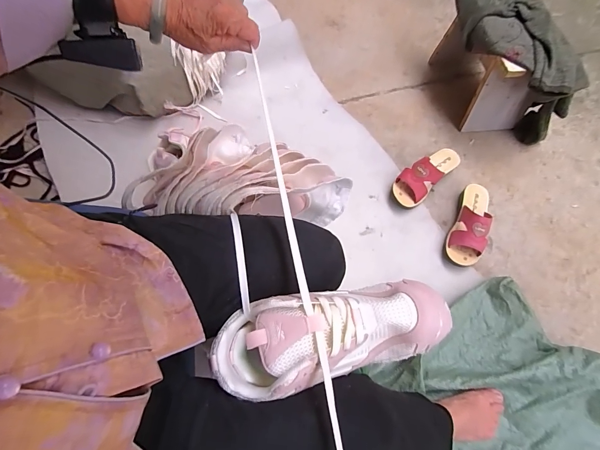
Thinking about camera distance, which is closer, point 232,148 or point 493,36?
point 232,148

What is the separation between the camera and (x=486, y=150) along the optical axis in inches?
36.13

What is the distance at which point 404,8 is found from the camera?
3.914 ft

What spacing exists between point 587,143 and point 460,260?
0.582 metres

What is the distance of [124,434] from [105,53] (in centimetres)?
34.9

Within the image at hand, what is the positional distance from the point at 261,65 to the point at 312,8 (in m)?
0.359

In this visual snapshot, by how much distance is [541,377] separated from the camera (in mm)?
620

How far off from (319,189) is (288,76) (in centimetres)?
59.6

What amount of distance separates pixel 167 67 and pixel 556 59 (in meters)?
0.919

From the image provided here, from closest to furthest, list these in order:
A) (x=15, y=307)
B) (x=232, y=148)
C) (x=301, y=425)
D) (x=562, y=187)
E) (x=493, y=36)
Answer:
1. (x=15, y=307)
2. (x=301, y=425)
3. (x=232, y=148)
4. (x=493, y=36)
5. (x=562, y=187)

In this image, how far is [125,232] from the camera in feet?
1.074

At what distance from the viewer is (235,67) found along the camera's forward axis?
0.978m

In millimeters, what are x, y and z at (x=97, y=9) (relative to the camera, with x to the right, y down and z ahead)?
(-193, -205, 310)

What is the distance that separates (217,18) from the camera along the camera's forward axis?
340 millimetres

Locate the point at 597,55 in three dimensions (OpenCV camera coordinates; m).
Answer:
(1.019, -0.580, 1.113)

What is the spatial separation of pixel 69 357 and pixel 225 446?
17.8 cm

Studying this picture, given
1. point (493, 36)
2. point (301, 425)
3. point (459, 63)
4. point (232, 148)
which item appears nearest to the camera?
point (301, 425)

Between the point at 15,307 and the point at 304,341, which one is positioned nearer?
the point at 15,307

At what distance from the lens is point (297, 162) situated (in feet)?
1.677

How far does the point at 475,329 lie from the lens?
2.316ft

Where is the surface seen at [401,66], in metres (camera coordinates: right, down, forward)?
(0.325, -0.509, 1.044)

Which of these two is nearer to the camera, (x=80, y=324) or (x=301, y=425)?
(x=80, y=324)

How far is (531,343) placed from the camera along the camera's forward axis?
681 millimetres
